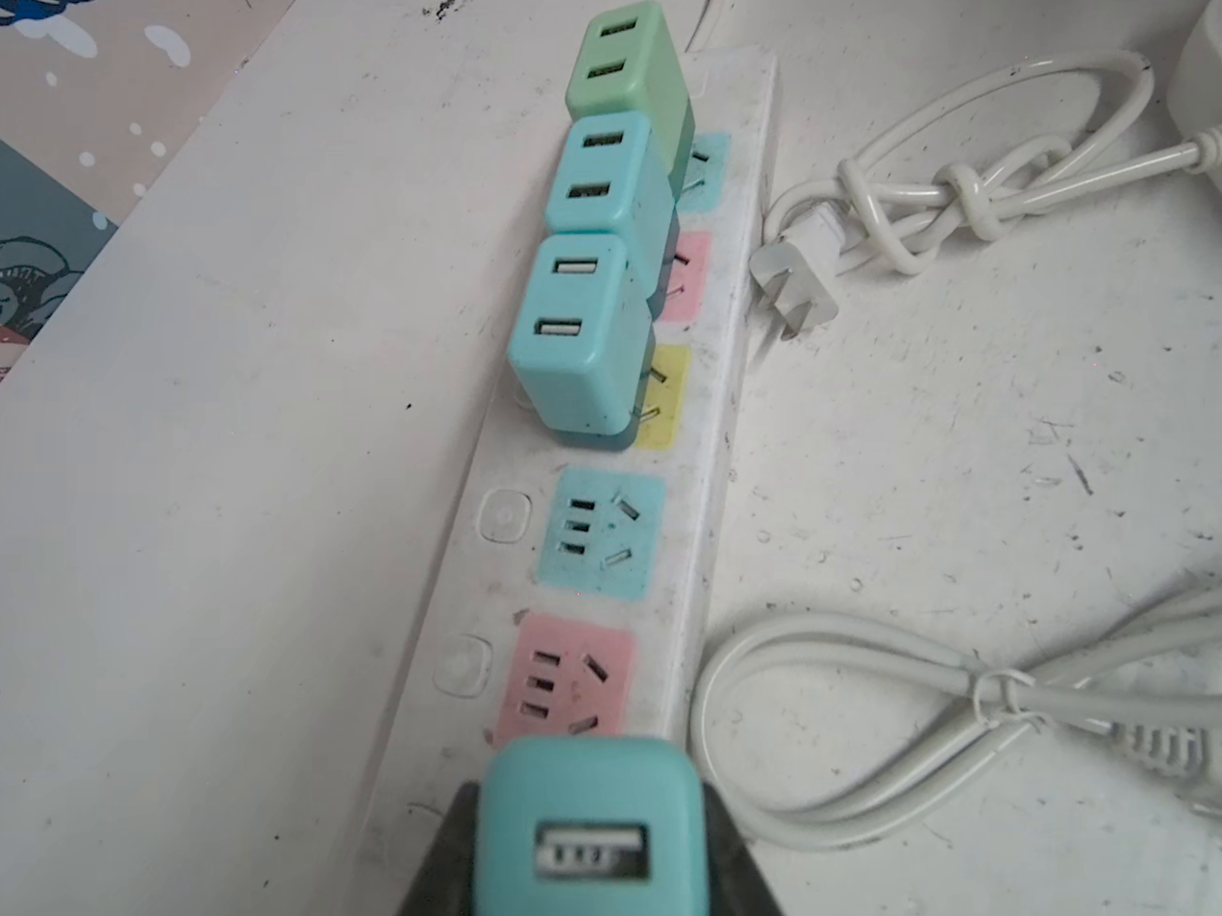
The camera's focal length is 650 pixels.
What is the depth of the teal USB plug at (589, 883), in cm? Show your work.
Physical size ≈ 2.6 cm
Opposite edges: (471, 883), (710, 883)
Size in the image = 710 - 471 = 239 px
Distance = focal length * physical size / size in the image = 650 * 2.6 / 239 = 7.1 cm
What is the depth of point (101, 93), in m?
0.412
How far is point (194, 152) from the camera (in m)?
0.408
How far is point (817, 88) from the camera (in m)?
0.268
